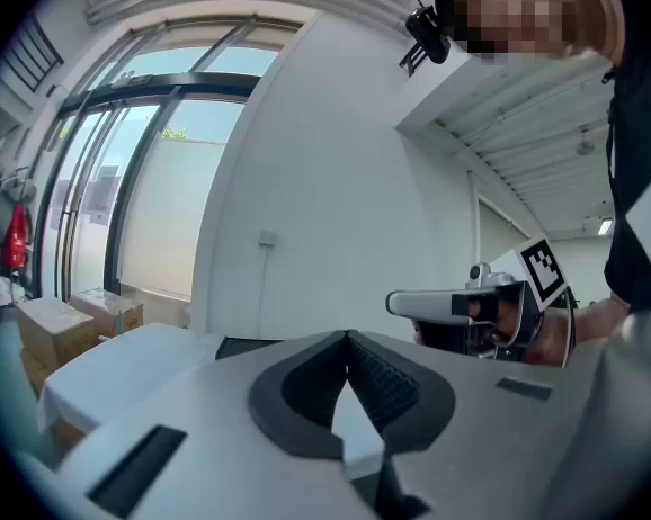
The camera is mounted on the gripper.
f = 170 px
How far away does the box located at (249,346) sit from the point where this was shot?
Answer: 0.57 m
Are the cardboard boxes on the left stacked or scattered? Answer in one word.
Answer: Stacked
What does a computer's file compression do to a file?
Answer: Makes it take up less storage space
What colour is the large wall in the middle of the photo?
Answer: White
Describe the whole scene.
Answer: A wide-angle view looks past a gripper's dark fingertips into a bright room with white walls and tall, dark-framed windows. Cardboard boxes sit on the left next to a surface covered with a pale cloth. On the right, a person in dark clothing has a hand in a handheld device with a black-and-white square marker.
